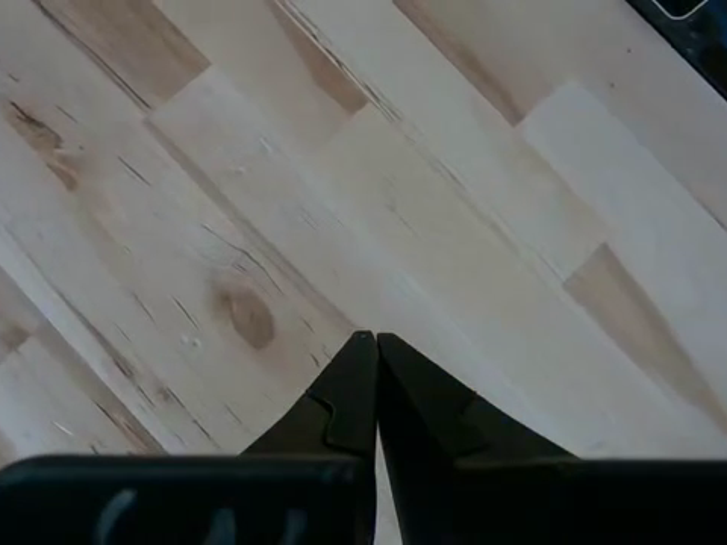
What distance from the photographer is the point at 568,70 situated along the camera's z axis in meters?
0.25

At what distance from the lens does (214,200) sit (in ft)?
0.73

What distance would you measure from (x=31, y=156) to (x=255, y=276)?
117 millimetres

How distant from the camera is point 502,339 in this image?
23.3cm

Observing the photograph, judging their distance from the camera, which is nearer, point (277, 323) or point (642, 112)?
point (277, 323)

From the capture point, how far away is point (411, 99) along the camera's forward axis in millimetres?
242

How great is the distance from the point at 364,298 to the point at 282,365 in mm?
48

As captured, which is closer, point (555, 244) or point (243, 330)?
point (243, 330)

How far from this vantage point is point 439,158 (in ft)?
0.79

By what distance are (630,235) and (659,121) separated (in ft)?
0.20

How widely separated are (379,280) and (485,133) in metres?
0.09

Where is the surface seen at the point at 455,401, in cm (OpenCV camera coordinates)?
(1.3, 1.9, 7.4)

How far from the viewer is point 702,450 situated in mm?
238

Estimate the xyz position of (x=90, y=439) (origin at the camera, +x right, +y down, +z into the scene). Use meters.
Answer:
(-0.119, 0.073, 0.204)

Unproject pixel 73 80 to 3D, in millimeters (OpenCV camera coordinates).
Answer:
(-137, -91, 223)

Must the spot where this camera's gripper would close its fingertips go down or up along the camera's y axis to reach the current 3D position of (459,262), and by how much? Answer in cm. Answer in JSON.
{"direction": "up", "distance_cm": 2.5}

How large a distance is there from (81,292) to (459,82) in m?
0.20

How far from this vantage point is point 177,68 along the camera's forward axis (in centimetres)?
23.0

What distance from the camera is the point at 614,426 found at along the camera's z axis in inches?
9.22

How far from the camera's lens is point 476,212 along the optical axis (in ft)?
0.78

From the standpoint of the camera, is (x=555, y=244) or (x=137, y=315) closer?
(x=137, y=315)

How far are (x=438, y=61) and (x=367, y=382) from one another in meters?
0.21

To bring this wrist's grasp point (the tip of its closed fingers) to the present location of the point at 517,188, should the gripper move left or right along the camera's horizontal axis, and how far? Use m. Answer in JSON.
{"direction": "right", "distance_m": 0.071}

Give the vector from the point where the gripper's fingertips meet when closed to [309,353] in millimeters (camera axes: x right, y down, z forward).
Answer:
(-28, 17, 111)

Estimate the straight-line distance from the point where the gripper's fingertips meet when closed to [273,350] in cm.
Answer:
11.9
